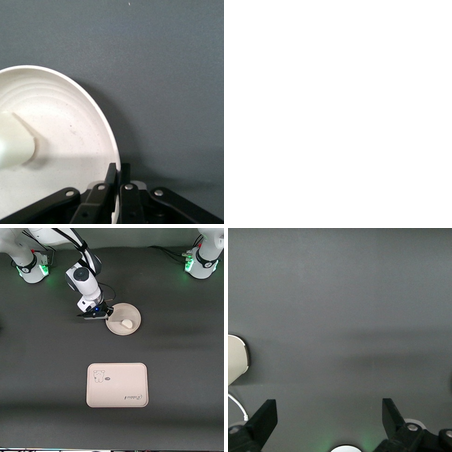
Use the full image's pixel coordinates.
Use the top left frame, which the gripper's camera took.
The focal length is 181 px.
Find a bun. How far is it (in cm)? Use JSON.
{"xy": [3, 140], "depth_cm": 16.5}
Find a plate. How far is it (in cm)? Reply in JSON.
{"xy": [66, 117], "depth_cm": 18.4}
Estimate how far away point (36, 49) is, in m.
0.20
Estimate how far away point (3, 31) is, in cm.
20.3
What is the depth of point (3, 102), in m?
0.19
